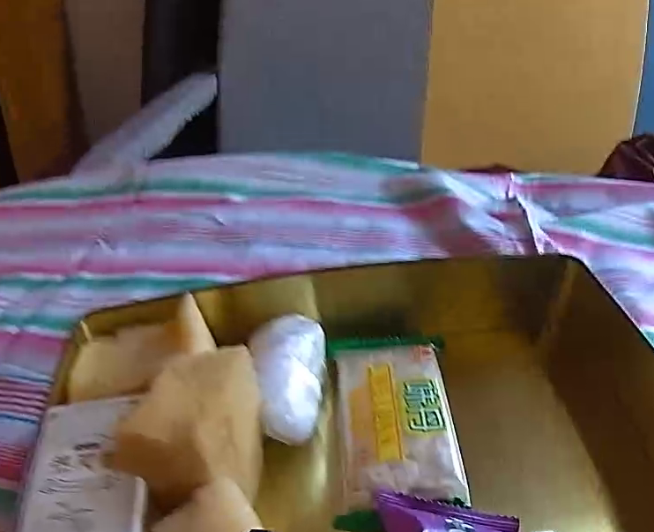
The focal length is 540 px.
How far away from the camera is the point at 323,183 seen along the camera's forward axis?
473mm

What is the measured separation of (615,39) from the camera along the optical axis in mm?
808

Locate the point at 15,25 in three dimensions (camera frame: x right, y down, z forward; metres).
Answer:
(-0.693, -0.576, 0.981)

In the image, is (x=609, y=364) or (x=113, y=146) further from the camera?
(x=113, y=146)

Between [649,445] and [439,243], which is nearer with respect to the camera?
[649,445]

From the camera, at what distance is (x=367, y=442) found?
0.223 metres

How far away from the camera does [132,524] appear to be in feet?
0.521

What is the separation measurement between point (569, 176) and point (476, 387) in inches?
15.03

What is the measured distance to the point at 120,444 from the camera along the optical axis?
172mm

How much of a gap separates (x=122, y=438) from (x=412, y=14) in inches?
34.67

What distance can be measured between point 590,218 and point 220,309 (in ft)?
1.033

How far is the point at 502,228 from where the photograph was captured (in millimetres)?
388

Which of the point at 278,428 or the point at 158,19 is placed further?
the point at 158,19

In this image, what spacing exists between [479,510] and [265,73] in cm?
89.4

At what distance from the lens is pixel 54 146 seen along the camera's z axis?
3.891ft

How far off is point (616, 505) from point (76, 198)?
516 mm

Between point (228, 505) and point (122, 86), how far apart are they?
4.393 feet

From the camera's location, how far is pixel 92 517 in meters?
0.161

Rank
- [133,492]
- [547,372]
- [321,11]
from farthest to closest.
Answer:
[321,11], [547,372], [133,492]

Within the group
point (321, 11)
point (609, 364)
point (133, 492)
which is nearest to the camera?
point (133, 492)

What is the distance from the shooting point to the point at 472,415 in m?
0.254

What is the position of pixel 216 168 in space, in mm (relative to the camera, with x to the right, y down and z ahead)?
(-102, -92, 489)

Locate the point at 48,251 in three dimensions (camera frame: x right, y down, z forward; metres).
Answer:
(-0.243, -0.025, 0.432)
